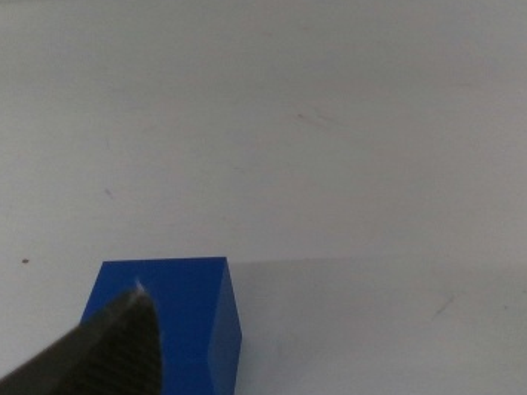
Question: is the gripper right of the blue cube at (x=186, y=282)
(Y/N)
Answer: Y

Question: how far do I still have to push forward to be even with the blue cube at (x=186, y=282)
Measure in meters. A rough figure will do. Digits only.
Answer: 0.13

